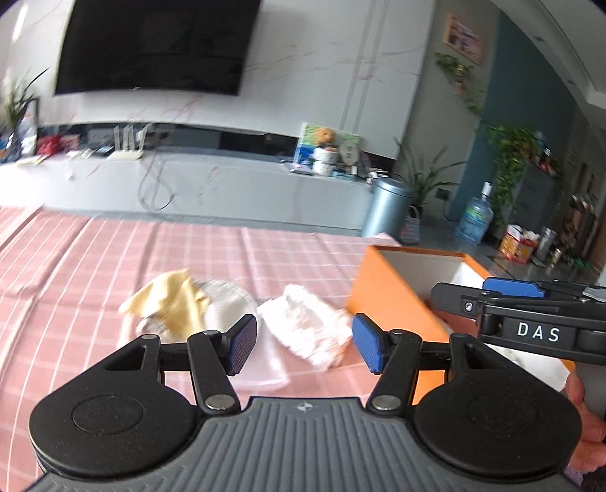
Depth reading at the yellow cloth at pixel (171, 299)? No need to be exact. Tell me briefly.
It's about 317 mm away.

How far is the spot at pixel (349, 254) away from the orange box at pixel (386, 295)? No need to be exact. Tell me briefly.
Approximately 280 mm.

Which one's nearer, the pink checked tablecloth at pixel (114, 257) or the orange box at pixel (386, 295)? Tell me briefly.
The orange box is closest.

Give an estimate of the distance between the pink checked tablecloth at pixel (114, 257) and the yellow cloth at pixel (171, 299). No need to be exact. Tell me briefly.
Close to 179 mm.

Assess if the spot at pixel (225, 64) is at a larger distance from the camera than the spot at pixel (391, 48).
nope

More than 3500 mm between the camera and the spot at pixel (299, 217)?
nope

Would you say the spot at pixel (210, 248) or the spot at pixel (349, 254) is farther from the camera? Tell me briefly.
The more distant is the spot at pixel (349, 254).

